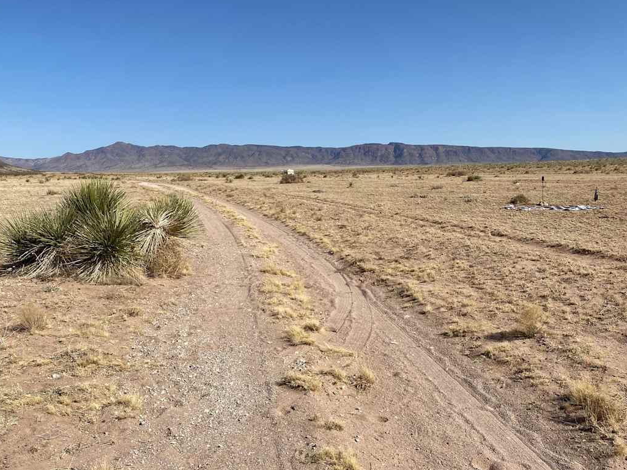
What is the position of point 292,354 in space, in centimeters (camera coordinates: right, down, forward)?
(-31, 179, 729)

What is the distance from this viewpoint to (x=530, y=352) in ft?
24.3

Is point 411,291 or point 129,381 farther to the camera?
point 411,291

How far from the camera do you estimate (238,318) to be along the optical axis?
902cm

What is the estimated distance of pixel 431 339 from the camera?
8.39 m

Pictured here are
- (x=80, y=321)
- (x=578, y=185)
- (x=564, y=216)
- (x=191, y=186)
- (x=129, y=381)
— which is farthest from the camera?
(x=191, y=186)

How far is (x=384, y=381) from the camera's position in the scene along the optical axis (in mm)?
6630

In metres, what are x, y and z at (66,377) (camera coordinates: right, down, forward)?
(-3.06, 1.77, 6.20)

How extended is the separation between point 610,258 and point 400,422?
10.8 metres

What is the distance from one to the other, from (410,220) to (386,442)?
18828 mm

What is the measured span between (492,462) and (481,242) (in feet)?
41.7

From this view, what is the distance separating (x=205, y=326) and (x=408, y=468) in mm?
4836

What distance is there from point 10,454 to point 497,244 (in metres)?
14.7

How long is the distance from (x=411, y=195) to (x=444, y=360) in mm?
30475

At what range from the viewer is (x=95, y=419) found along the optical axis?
17.2 ft

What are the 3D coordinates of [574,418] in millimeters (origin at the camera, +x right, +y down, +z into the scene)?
(3009, 2119, 5495)

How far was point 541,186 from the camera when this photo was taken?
42.2 metres

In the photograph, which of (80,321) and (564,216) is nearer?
(80,321)

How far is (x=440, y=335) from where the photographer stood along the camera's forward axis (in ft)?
28.0

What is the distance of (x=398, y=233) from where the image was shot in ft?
63.7

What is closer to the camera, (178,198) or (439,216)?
(178,198)

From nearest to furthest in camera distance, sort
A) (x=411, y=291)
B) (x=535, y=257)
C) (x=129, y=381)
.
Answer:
(x=129, y=381), (x=411, y=291), (x=535, y=257)

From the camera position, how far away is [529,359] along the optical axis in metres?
7.17
